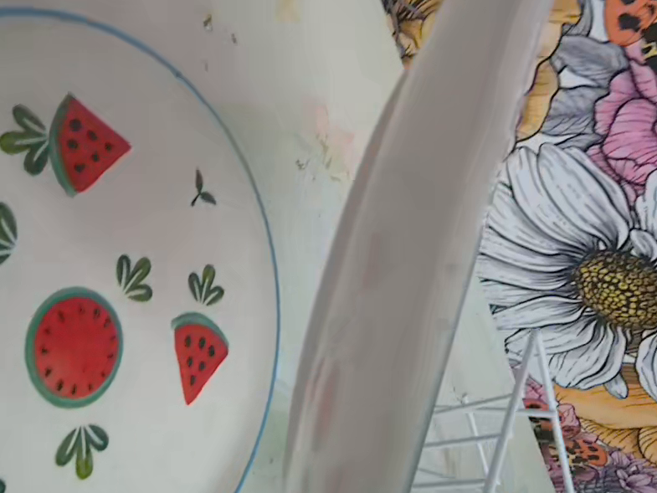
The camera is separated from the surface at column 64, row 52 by 20.3 cm.
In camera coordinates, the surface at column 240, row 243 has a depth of 27.7 cm.
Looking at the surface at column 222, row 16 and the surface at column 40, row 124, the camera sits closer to the surface at column 40, row 124.
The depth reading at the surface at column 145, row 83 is 23.1 cm.
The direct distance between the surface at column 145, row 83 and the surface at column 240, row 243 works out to 8.4 cm.
